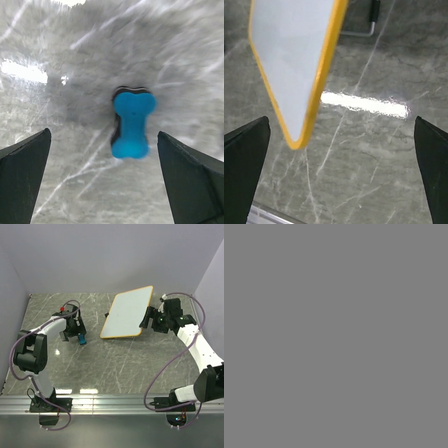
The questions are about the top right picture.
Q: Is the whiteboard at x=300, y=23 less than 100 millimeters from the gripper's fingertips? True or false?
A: True
